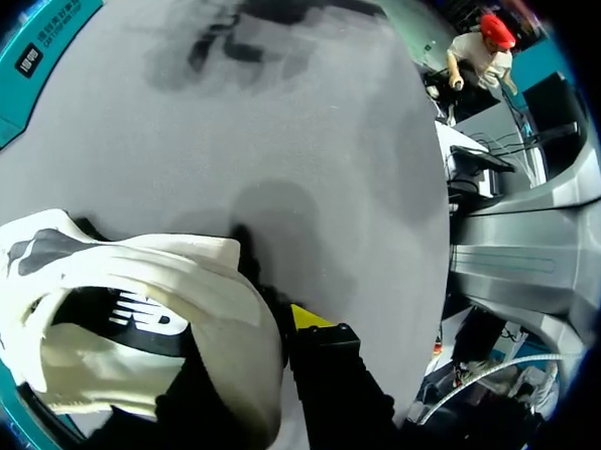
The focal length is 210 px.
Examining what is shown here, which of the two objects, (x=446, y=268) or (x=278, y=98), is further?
(x=446, y=268)

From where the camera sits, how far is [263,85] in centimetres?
16.6

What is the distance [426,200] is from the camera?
8.09 inches

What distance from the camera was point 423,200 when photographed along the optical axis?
20.4cm

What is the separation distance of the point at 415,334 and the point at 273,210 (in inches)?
8.42

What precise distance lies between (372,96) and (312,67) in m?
0.072

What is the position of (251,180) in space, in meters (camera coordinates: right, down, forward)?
(-0.038, -0.035, 0.161)

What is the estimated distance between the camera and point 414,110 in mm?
211

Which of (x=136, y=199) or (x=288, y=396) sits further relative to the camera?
(x=288, y=396)

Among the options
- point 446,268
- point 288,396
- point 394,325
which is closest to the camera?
point 288,396

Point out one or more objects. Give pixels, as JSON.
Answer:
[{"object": "heel collar", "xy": [222, 291]}]

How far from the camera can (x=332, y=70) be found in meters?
0.184

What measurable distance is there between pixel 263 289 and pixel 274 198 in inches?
2.83

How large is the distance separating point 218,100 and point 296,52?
0.346 ft

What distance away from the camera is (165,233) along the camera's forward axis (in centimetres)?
14.3

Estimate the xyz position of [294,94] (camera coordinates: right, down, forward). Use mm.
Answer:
(-3, -123, 173)

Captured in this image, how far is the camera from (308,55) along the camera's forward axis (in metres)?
0.179

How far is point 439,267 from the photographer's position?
0.209 meters
